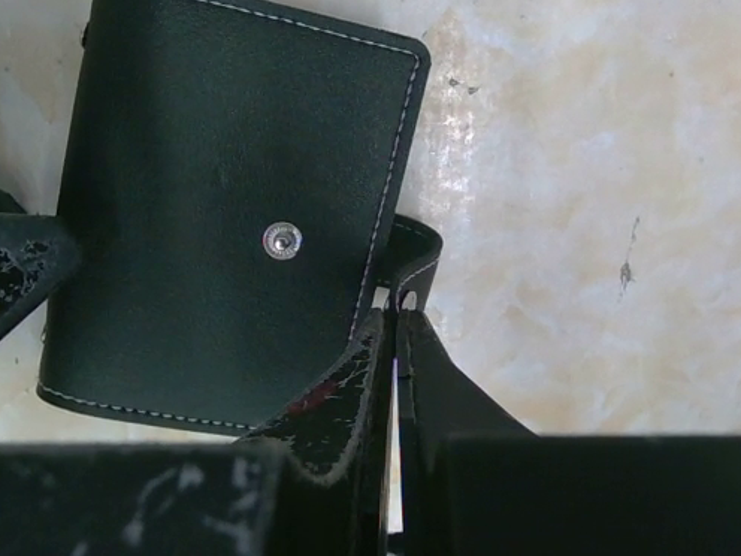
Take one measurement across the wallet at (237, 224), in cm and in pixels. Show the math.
Physical size ≈ 10.5 cm
Opposite edges: (205, 429), (272, 3)
Size in pixels = √((272 - 205)² + (429 - 3)²) = 431 px
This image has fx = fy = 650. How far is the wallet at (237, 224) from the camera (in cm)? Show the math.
Distance from the camera = focal length × physical size / size in pixels = 650 × 10.5 / 431 = 15.8 cm
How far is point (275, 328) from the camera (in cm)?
16.0
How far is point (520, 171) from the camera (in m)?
0.18
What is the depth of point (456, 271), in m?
0.19
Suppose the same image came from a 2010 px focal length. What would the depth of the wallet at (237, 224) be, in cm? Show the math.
Distance from the camera = focal length × physical size / size in pixels = 2010 × 10.5 / 431 = 49.0 cm
